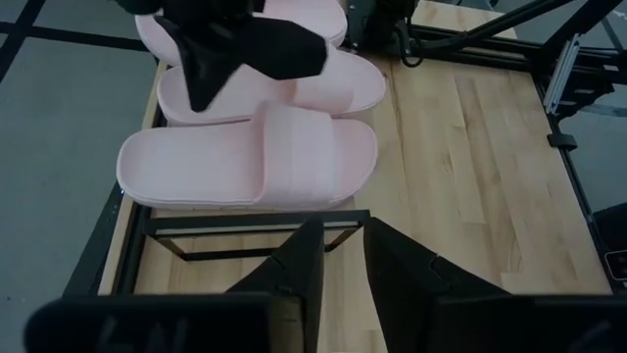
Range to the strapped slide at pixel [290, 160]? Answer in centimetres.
28.4 cm
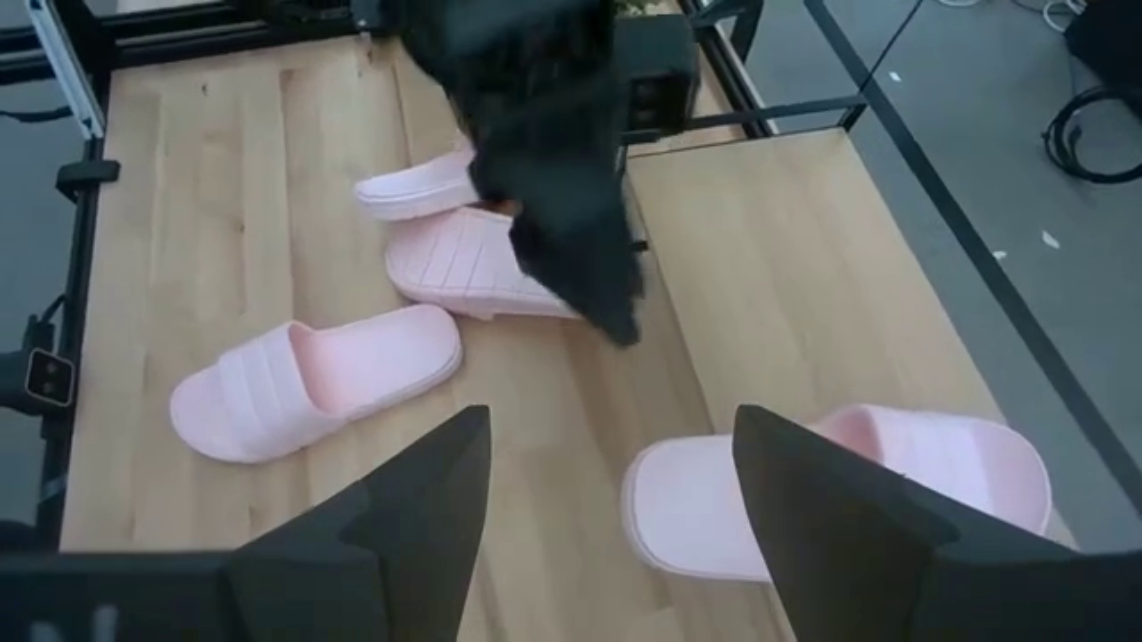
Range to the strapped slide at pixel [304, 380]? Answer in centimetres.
48.2 cm
